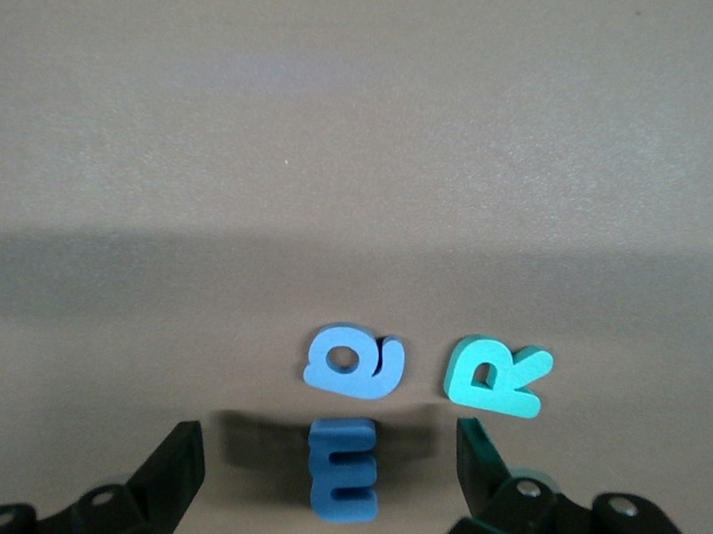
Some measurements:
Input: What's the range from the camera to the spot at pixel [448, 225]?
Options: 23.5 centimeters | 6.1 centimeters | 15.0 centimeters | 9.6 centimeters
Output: 15.0 centimeters
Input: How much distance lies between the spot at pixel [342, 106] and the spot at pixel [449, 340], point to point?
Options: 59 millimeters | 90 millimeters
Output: 90 millimeters
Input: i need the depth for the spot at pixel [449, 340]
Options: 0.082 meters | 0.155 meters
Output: 0.155 meters
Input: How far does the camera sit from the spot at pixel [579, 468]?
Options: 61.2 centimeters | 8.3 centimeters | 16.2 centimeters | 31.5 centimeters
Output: 16.2 centimeters
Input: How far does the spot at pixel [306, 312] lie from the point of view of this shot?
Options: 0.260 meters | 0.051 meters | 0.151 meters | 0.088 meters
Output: 0.151 meters
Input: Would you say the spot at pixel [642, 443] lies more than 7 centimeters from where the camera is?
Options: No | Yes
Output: Yes
